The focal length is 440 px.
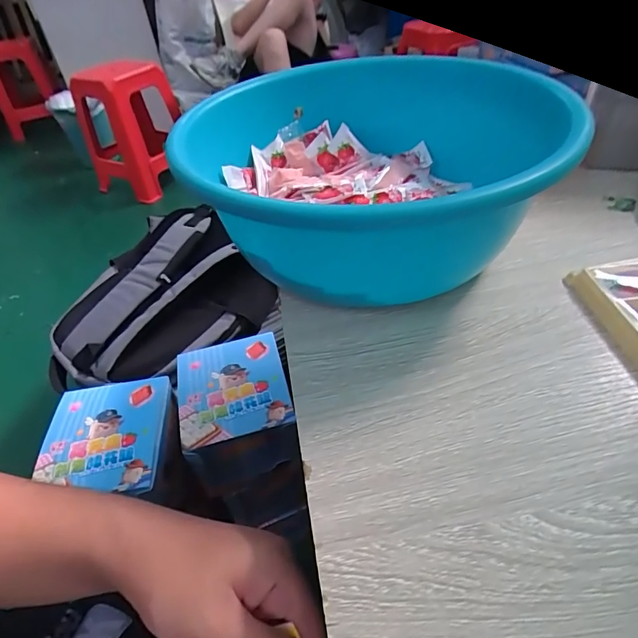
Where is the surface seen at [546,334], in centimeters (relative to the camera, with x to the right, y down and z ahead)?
(14.8, 1.0, 28.9)

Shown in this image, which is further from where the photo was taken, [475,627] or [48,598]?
[48,598]

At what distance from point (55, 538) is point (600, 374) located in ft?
1.087

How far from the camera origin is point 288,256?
0.891 ft

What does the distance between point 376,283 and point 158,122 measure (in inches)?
104.34

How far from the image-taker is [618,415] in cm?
24.1

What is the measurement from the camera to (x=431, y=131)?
17.30 inches

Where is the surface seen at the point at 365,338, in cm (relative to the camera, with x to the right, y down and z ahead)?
(3.2, 1.3, 30.4)

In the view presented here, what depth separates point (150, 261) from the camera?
0.886m

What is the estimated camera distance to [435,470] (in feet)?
0.751

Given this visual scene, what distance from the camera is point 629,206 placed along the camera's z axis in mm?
382

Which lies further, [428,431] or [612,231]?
[612,231]

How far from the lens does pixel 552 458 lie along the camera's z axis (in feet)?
0.745

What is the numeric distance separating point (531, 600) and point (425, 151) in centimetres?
36.9

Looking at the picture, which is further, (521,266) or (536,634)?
(521,266)

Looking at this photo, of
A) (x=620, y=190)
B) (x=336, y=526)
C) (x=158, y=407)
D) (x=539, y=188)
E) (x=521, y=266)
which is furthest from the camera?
(x=158, y=407)

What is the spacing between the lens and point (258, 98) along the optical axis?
398mm

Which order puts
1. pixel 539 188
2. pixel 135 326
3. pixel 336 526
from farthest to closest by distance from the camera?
pixel 135 326
pixel 539 188
pixel 336 526

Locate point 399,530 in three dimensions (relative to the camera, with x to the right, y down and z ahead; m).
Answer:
(0.038, 0.099, 0.208)

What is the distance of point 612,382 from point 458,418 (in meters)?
0.094

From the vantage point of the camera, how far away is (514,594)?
185 millimetres

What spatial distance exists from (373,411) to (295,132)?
295 mm

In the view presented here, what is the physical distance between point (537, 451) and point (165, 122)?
8.792 feet
